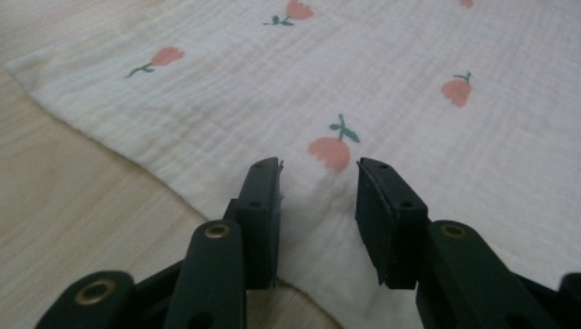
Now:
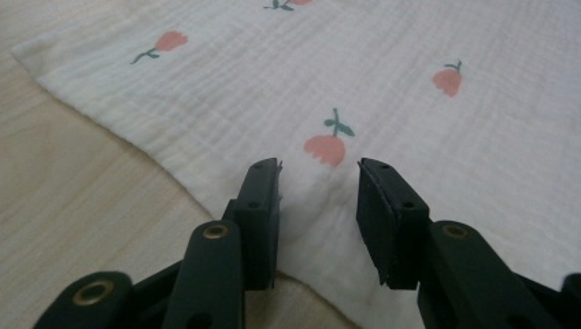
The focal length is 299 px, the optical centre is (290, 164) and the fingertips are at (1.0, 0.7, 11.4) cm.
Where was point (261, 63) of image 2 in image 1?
[260, 77]
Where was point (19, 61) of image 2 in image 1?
[13, 76]
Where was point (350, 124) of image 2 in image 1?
[355, 129]
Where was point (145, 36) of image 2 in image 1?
[142, 51]
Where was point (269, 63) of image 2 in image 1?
[268, 77]
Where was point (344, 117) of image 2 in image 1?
[350, 123]
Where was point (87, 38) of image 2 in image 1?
[83, 54]
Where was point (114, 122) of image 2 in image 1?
[106, 135]
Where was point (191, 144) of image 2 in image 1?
[184, 153]
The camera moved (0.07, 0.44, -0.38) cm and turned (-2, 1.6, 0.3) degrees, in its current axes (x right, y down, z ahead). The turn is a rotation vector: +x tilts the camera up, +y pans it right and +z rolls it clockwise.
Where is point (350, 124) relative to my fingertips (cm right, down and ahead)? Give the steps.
Same point in image 1: (355, 129)
Lens distortion: small
Without the rotation = (355, 129) rotated by (2, -1.6, -0.3) degrees = (346, 118)
Disparity in y = 118 - 124 = -6 px, too small to triangulate
Depth ≈ 14.2 cm
Right of the camera = (x - centre x) · depth / focal length = (350 - 290) · 14.2 / 299 = 2.8 cm
Down from the camera = (y - centre y) · depth / focal length = (124 - 164) · 14.2 / 299 = -1.9 cm
Offset = (right, down, depth) - fingertips = (2.8, -1.9, 14.2) - (1.0, 0.7, 11.4) = (1.8, -2.6, 2.8) cm
Between the fingers? no
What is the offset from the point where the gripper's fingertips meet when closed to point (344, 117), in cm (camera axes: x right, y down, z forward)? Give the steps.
Same point in image 1: (350, 123)
Lens distortion: small
Without the rotation = (350, 123) rotated by (2, -1.6, -0.3) degrees = (341, 112)
Disparity in y = 112 - 117 = -5 px, too small to triangulate
Depth ≈ 14.3 cm
Right of the camera = (x - centre x) · depth / focal length = (344 - 290) · 14.3 / 299 = 2.6 cm
Down from the camera = (y - centre y) · depth / focal length = (117 - 164) · 14.3 / 299 = -2.2 cm
Offset = (right, down, depth) - fingertips = (2.6, -2.2, 14.3) - (1.0, 0.7, 11.4) = (1.6, -2.9, 2.9) cm
Between the fingers? no
